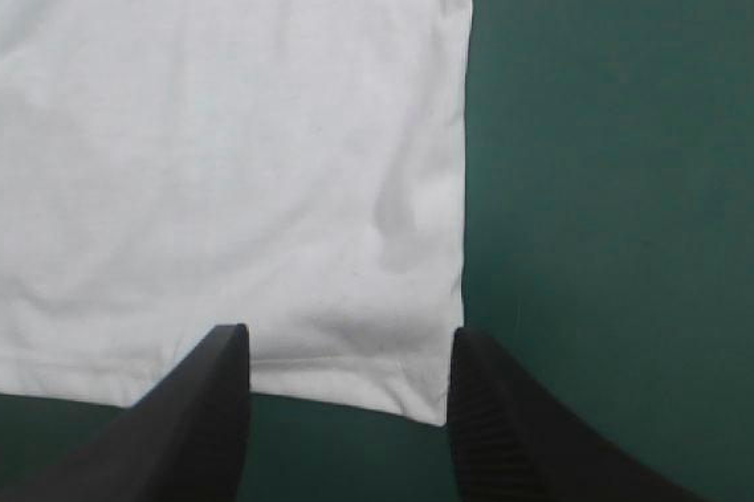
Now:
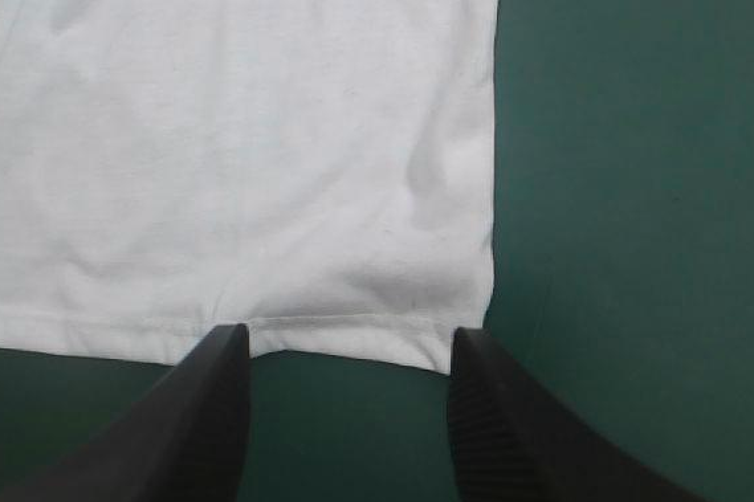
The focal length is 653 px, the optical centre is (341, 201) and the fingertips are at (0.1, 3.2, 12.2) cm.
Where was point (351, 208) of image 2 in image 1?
[317, 248]
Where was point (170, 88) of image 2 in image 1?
[125, 117]
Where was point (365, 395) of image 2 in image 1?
[332, 438]
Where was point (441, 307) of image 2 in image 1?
[409, 352]
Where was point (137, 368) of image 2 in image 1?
[95, 410]
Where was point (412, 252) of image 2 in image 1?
[380, 295]
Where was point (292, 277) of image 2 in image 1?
[255, 319]
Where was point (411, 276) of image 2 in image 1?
[379, 320]
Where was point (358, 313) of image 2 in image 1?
[325, 356]
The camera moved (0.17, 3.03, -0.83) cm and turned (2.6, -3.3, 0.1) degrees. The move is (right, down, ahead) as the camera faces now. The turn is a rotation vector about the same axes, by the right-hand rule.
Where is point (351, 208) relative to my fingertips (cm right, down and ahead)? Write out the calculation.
Same point in image 1: (317, 248)
Lens distortion: small
With the camera's turn undone = (317, 248) rotated by (-2.6, 3.3, -0.1) degrees = (355, 278)
Shift in y = 278 - 208 = 70 px
Pixels from centre = 278 - 201 = 77 px
Depth = (focal length * move down - pixels from centre * move ahead) / shift = (653 * 3.03 - 77 * (-0.83)) / 70 = (1978.59 - (-63.91)) / 70 = 2042.5 / 70 = 29.2 cm
Right of the camera = (x - centre x) * depth / focal length = (351 - 341) * 29.2 / 653 = 0.4 cm
Down from the camera = (y - centre y) * depth / focal length = (208 - 201) * 29.2 / 653 = 0.3 cm
Offset = (right, down, depth) - fingertips = (0.4, 0.3, 29.2) - (0.1, 3.2, 12.2) = (0.3, -2.9, 17.0) cm
Between the fingers? no
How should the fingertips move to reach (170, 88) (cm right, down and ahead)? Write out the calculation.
Same point in image 1: (125, 117)
Lens distortion: small
With the camera's turn undone = (125, 117) rotated by (-2.6, 3.3, -0.1) degrees = (167, 148)
Shift in y = 148 - 88 = 60 px
Pixels from centre = 148 - 201 = -53 px
Depth = (focal length * move down - pixels from centre * move ahead) / shift = (653 * 3.03 - (-53) * (-0.83)) / 60 = (1978.59 - 43.99) / 60 = 1934.6 / 60 = 32.2 cm
Right of the camera = (x - centre x) * depth / focal length = (170 - 341) * 32.2 / 653 = -8.4 cm
Down from the camera = (y - centre y) * depth / focal length = (88 - 201) * 32.2 / 653 = -5.6 cm
Offset = (right, down, depth) - fingertips = (-8.4, -5.6, 32.2) - (0.1, 3.2, 12.2) = (-8.5, -8.8, 20.0) cm
Between the fingers? no
